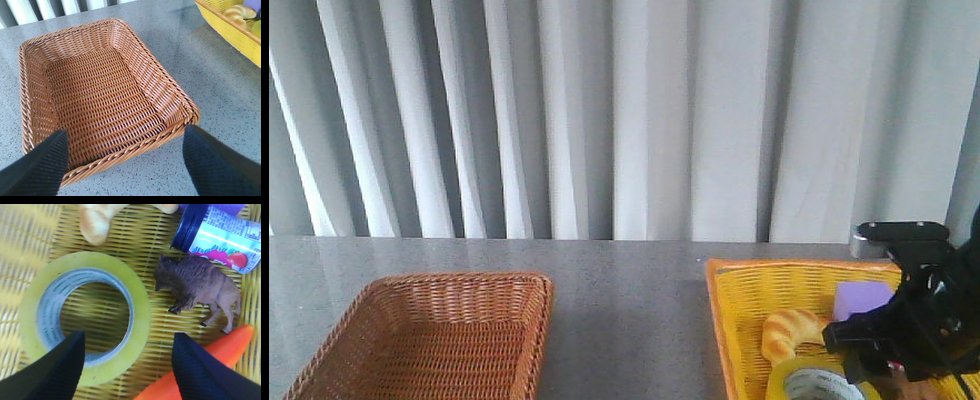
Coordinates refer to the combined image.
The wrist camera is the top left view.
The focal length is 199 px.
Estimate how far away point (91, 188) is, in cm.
28.9
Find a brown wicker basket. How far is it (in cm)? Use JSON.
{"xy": [98, 94], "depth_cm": 39.4}
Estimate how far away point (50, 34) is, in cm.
44.8
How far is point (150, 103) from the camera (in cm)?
37.1
